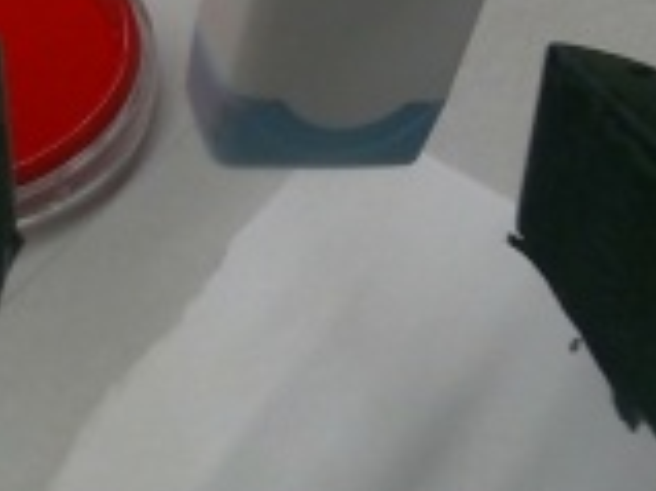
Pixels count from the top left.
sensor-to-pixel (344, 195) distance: 190 millimetres
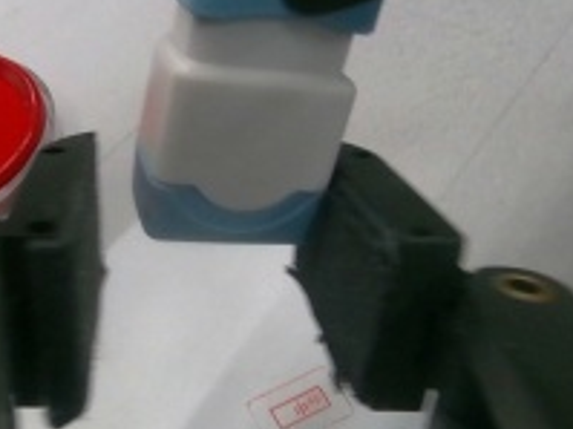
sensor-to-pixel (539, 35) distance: 243 millimetres
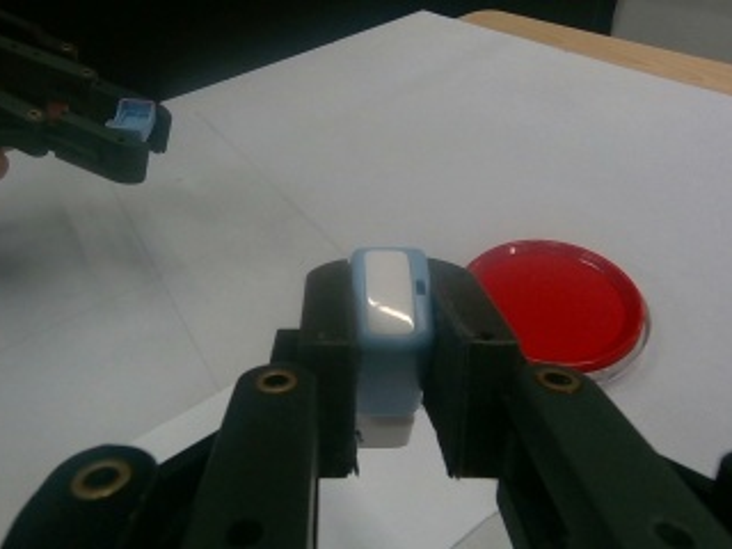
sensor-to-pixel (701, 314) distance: 221 millimetres
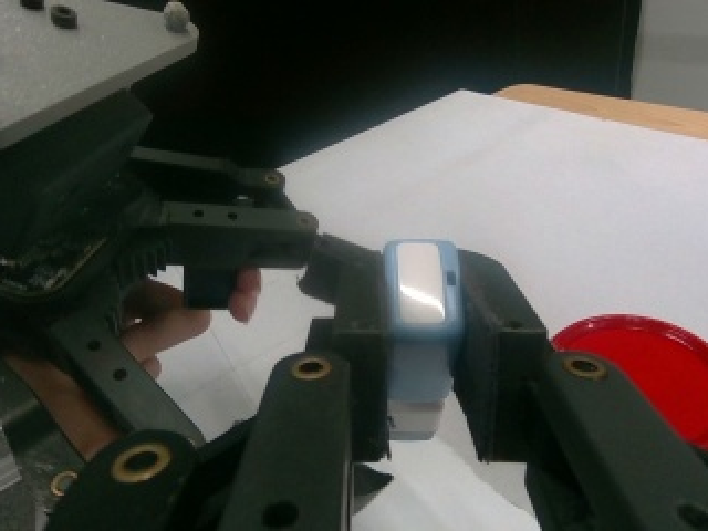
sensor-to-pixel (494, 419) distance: 76 millimetres
